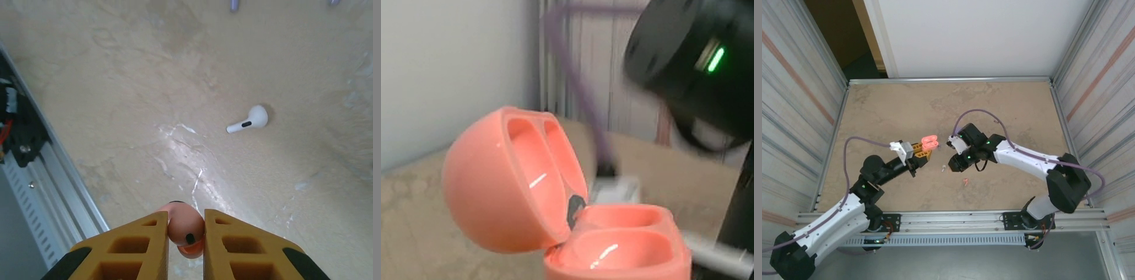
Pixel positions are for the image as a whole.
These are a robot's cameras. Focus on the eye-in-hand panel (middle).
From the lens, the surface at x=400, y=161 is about 83.5 cm away.
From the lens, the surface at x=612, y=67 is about 90.2 cm away.
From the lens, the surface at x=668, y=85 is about 18.0 cm away.
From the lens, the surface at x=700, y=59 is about 17.3 cm away.
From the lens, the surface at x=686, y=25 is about 17.3 cm away.
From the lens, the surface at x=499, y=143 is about 6.3 cm away.
